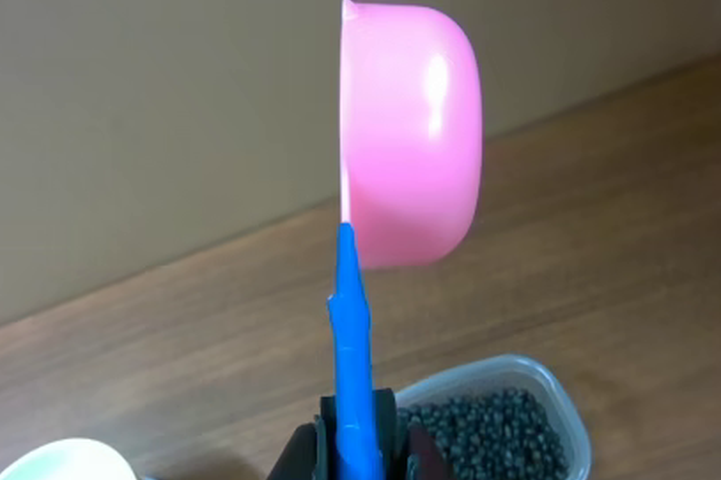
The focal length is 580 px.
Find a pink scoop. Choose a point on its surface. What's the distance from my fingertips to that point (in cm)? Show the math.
Where the fingertips would meet: at (364, 454), depth ≈ 9.5 cm
Pink scoop: at (410, 69), depth ≈ 13.8 cm
Ahead = object depth − fingertip depth = 13.8 − 9.5 = 4.3 cm
Right of the fingertips ≈ 1.1 cm
Down from the fingertips ≈ -7.6 cm
Total distance = √(ahead² + right² + down²) = √(4.3² + 1.1² + (-7.6)²) = 8.8 cm
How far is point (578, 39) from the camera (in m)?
0.62
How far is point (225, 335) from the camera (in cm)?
62.0
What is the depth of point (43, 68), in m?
0.49
